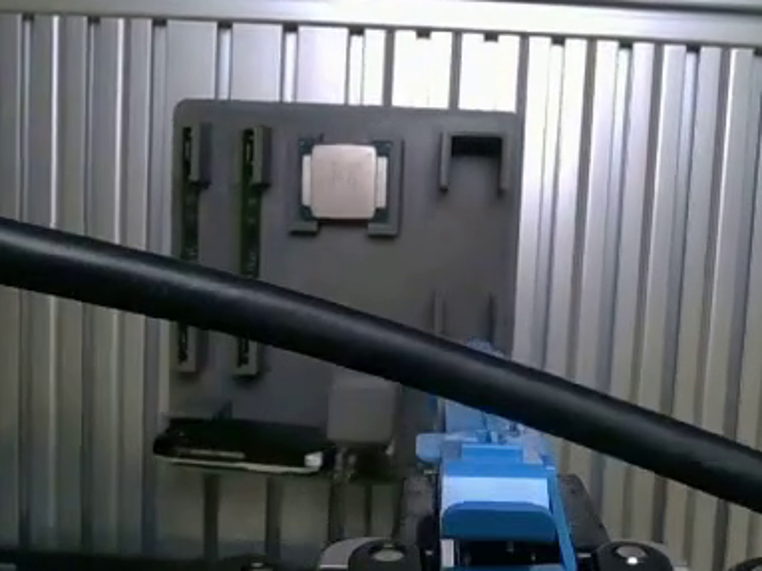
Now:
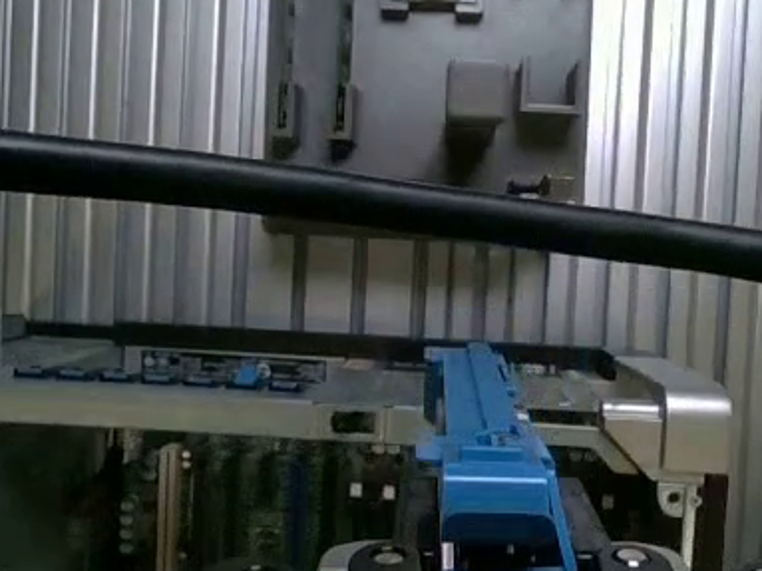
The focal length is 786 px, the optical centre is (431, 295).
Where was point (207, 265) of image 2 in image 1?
[114, 487]
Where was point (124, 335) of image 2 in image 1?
[28, 563]
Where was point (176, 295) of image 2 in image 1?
[83, 522]
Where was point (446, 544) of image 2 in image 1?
on the gripper
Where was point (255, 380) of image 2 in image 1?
out of view
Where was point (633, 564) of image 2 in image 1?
on the gripper
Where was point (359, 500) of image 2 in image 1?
out of view
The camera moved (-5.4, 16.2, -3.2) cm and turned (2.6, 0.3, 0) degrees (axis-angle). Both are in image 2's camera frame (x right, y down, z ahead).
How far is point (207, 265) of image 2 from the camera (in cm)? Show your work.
In image 1: (114, 487)
Lens distortion: small
Without the rotation = (114, 487) rotated by (-2.6, -0.3, 0) degrees = (105, 526)
Disparity in y = 526 - 265 = 261 px
Pixels from centre = 526 - 295 = 231 px
Depth = (focal length * move down - pixels from centre * move ahead) / disparity = (786 * 16.2 - 231 * (-3.2)) / 261 = (12733.2 - (-739.2)) / 261 = 13472.4 / 261 = 51.6 cm
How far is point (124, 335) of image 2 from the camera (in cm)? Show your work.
In image 1: (28, 563)
Lens distortion: small
Without the rotation = (28, 563) rotated by (-2.6, -0.3, 0) degrees = (16, 604)
Disparity in y = 604 - 335 = 269 px
Pixels from centre = 604 - 295 = 309 px
Depth = (focal length * move down - pixels from centre * move ahead) / disparity = (786 * 16.2 - 309 * (-3.2)) / 269 = (12733.2 - (-988.8)) / 269 = 13722 / 269 = 51.0 cm
